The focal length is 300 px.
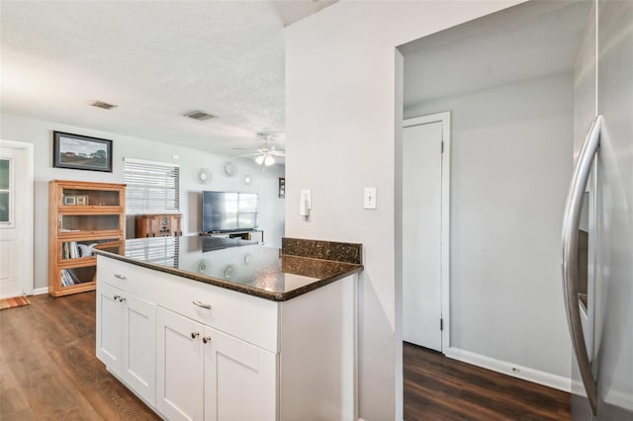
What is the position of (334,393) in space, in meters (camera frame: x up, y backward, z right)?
(-0.89, -1.47, 0.09)

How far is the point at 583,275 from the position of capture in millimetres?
963

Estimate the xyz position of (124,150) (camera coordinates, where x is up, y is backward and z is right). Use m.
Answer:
(0.98, -4.98, -3.16)

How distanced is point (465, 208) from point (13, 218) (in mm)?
5508

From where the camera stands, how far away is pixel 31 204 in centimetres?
406

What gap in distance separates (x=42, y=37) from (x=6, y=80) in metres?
1.26

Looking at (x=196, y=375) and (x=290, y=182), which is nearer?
(x=196, y=375)

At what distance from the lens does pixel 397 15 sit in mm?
1492

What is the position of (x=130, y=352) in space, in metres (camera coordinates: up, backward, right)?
(-0.87, -1.85, -1.14)

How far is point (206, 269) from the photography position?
1.48 meters

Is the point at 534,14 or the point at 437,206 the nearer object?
the point at 534,14

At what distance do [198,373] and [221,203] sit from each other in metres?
5.18

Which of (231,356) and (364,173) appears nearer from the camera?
(231,356)

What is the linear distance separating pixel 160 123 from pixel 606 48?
15.0 ft

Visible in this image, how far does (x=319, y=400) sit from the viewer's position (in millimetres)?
1356

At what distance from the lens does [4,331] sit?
9.70 ft

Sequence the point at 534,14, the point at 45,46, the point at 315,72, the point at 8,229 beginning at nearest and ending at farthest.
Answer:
the point at 534,14, the point at 315,72, the point at 45,46, the point at 8,229

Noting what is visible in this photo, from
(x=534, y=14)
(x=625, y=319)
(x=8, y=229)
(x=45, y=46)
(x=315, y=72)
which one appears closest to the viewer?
(x=625, y=319)

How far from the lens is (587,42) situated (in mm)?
967

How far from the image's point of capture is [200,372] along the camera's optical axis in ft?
4.61

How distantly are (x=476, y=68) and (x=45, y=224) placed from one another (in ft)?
17.8

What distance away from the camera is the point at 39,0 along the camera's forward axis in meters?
1.71

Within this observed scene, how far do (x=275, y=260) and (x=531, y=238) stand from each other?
74.1 inches
